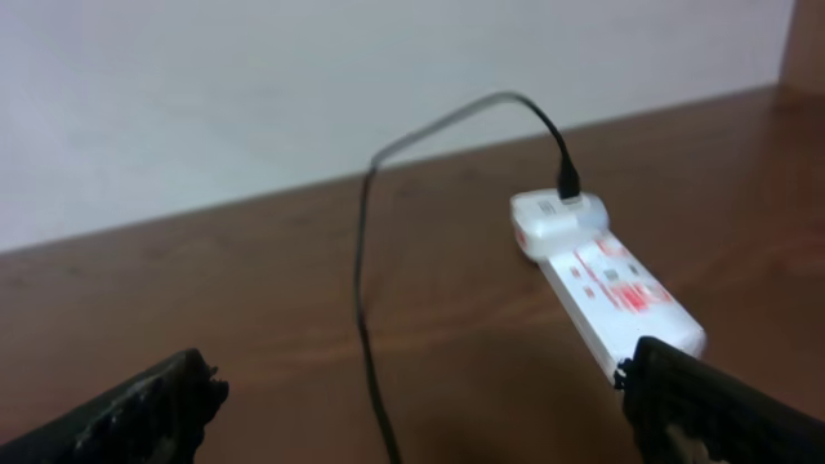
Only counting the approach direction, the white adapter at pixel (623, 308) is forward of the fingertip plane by 16cm.
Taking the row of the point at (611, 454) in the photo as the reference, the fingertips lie above it.
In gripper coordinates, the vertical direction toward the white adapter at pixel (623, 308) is down.
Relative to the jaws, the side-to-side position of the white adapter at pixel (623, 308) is 14cm to the right.
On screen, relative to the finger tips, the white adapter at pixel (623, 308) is higher.
